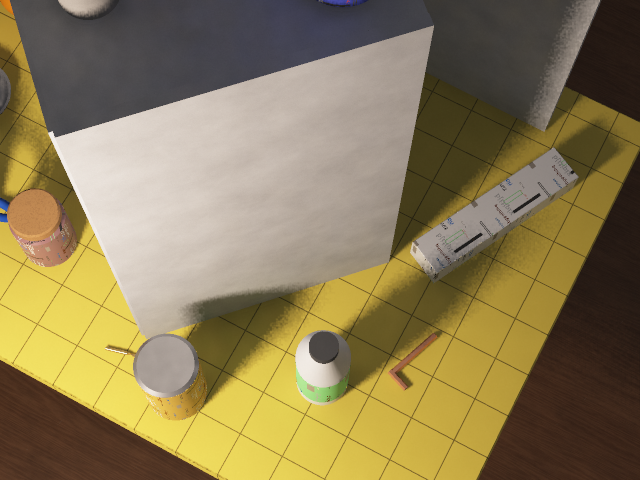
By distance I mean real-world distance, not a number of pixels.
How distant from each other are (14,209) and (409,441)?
48.9cm

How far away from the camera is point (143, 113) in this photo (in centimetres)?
90.9

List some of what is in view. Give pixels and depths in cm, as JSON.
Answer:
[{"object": "jar", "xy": [41, 227], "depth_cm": 134.9}, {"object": "bottle", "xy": [322, 367], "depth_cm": 127.7}]

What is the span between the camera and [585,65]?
2375 mm

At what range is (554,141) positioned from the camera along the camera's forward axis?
1.496 m

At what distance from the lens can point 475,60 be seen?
1.435 m

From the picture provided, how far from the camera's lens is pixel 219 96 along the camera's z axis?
923 millimetres

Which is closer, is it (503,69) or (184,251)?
(184,251)

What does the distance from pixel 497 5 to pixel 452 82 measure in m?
0.205

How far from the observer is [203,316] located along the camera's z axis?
140.4cm

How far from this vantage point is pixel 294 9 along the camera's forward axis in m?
0.935

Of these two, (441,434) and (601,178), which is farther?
(601,178)

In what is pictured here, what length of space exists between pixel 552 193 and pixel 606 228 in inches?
34.28

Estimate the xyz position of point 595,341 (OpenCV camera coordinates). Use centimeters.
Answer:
(47.3, 17.4, 219.9)

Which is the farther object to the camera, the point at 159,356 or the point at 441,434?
the point at 441,434

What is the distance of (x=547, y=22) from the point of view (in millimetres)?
1292

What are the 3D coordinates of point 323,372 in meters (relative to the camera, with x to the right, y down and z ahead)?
(0.004, 0.133, 1.282)

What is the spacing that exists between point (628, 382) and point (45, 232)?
1.187 meters
